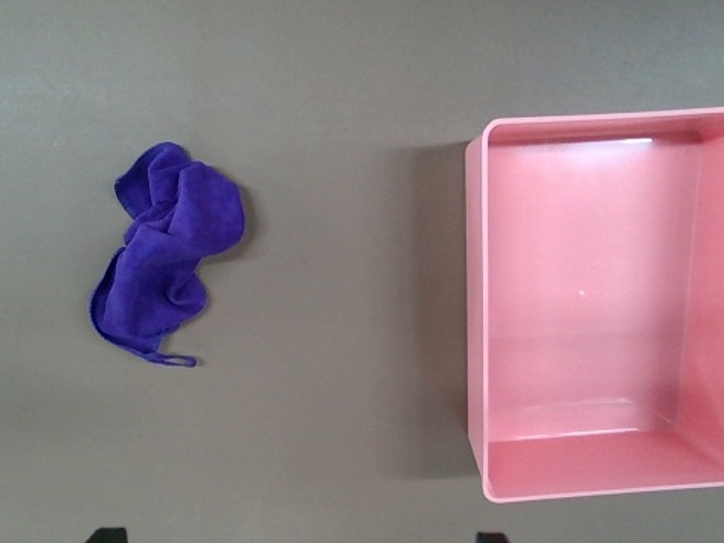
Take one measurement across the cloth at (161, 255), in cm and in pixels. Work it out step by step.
Actual size ≈ 18.5 cm
Endpoints: (127, 350), (196, 161)
Apparent size = √((196 − 127)² + (350 − 161)²) = 201 px
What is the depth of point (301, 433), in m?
0.608
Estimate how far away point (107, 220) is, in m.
0.550
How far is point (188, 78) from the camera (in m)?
0.521
